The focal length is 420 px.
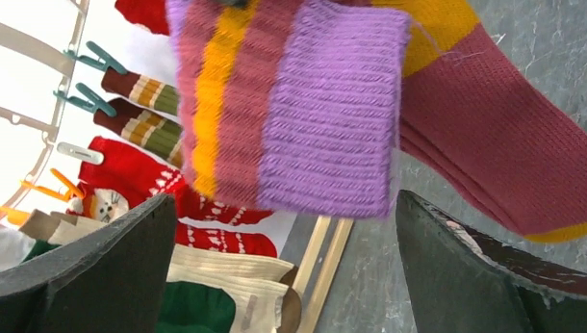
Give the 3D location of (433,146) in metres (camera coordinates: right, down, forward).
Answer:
(0.060, -0.009, 0.179)

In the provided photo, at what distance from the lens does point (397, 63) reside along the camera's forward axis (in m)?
0.121

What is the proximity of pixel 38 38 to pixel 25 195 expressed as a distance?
7.24 inches

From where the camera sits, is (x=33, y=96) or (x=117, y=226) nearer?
(x=117, y=226)

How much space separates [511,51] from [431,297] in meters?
0.326

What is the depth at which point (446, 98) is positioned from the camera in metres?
0.165

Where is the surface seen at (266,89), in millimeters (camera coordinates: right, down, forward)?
(-8, -24, 128)

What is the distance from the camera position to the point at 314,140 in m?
0.122

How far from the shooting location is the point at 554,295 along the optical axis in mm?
62

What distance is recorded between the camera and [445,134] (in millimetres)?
173

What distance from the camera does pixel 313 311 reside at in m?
0.494

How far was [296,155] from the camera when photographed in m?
0.123

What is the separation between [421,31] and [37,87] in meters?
0.476

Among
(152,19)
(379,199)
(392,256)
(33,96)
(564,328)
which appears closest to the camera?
(564,328)

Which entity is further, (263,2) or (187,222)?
(187,222)

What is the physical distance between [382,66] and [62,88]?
0.499 meters

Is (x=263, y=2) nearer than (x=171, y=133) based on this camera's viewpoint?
Yes

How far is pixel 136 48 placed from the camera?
56.8 centimetres

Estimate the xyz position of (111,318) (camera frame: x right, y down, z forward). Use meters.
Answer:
(-0.041, 0.034, 0.094)

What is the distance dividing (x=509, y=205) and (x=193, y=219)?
0.440 meters

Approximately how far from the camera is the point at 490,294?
0.080 metres

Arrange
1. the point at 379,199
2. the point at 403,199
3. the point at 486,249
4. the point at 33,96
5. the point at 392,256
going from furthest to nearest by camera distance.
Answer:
the point at 33,96 > the point at 392,256 > the point at 403,199 > the point at 379,199 > the point at 486,249

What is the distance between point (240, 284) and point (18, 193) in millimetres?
274
